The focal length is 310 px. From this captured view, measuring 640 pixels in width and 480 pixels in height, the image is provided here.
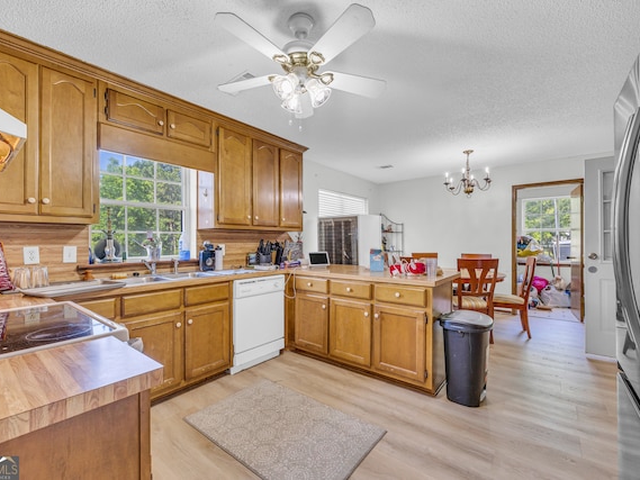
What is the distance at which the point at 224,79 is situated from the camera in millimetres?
2334

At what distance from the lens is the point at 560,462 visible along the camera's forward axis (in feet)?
5.62

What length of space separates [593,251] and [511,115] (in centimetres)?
157

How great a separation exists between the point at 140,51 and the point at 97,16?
318 mm

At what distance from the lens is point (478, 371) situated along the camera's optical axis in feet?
7.41

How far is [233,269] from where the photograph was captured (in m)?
3.30

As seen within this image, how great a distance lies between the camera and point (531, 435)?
1944 mm

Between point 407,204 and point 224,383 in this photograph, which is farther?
point 407,204

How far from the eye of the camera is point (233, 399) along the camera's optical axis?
7.51 ft

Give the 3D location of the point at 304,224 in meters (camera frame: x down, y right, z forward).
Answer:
(-0.22, -0.23, 4.37)

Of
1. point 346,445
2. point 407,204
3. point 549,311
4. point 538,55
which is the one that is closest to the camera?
point 346,445

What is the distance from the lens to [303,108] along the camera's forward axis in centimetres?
210

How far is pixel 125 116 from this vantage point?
2.32 m

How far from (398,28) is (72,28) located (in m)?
1.88

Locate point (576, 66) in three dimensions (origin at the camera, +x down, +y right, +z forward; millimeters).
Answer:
(-1224, 1808, 2281)

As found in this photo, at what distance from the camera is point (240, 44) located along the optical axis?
6.30ft

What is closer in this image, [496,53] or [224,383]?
[496,53]

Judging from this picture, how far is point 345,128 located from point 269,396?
2.74 meters

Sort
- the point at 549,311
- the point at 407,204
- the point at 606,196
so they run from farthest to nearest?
the point at 407,204 → the point at 549,311 → the point at 606,196

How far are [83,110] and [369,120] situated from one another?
8.05 feet

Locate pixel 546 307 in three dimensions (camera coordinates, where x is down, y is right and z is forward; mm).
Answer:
(1150, 3832, 5461)

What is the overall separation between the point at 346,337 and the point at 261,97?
2.24m

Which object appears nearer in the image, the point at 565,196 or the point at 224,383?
the point at 224,383
